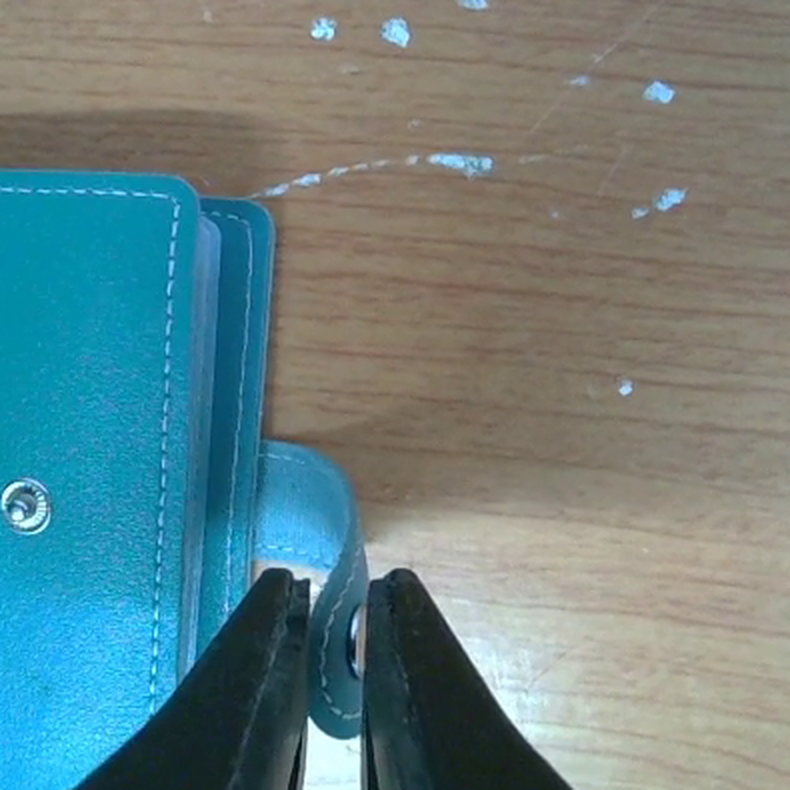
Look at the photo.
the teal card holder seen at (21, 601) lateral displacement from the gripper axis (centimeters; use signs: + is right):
-5.1
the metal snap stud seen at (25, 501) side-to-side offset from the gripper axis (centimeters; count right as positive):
-5.0
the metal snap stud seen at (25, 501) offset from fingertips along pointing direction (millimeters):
25
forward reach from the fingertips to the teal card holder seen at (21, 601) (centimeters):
1.9
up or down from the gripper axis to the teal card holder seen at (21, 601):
down
